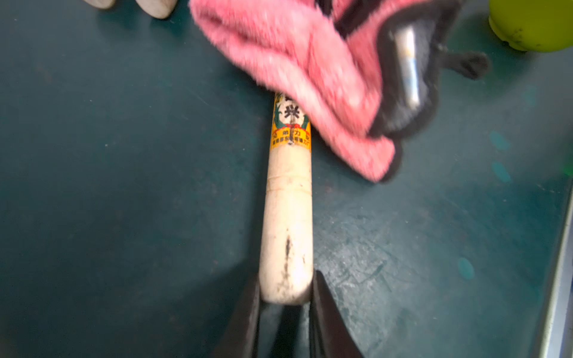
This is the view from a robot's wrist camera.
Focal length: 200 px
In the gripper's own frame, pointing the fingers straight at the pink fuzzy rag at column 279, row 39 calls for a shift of 0.002 metres left and 0.098 metres up.
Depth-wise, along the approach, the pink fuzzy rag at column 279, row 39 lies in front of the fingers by 0.045 metres.
